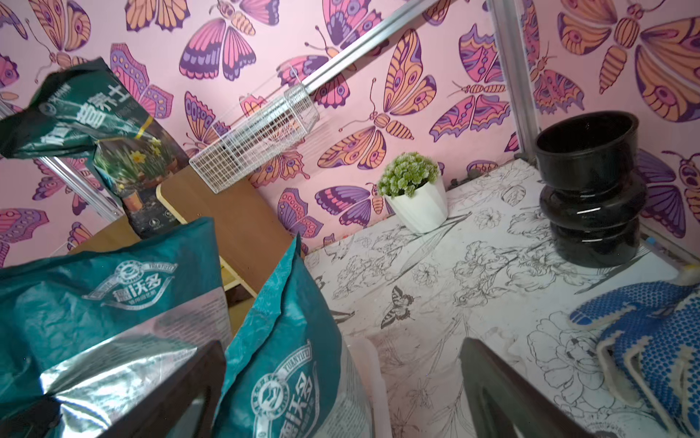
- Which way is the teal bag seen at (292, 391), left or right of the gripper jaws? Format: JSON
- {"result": "left"}
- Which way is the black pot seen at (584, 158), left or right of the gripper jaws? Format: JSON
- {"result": "right"}
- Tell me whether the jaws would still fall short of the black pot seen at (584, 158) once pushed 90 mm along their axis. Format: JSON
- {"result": true}
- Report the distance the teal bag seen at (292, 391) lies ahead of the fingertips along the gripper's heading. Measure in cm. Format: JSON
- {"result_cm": 3}
